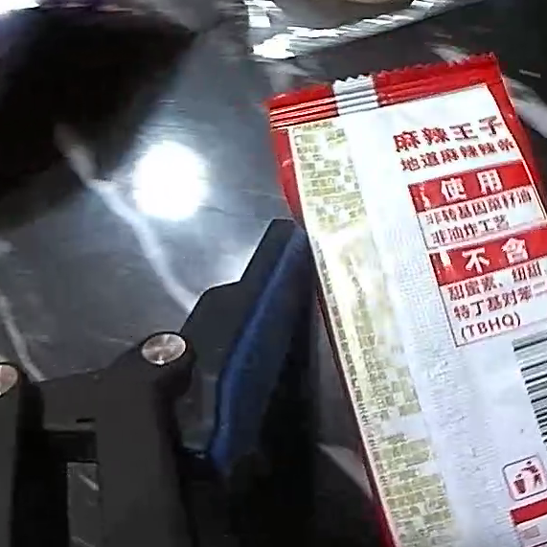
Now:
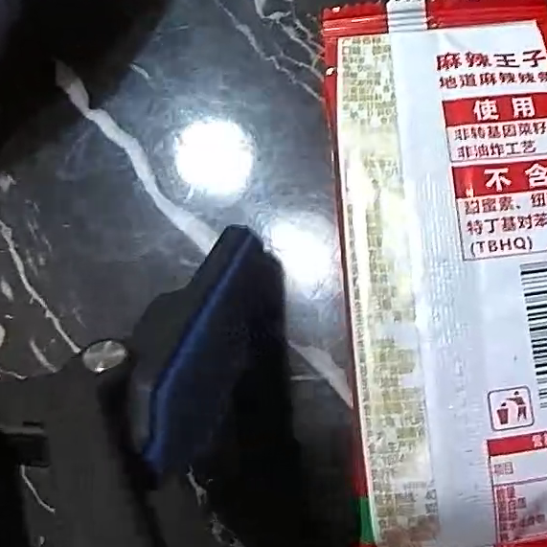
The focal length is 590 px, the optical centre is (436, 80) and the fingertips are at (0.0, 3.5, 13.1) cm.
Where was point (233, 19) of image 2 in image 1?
[250, 96]
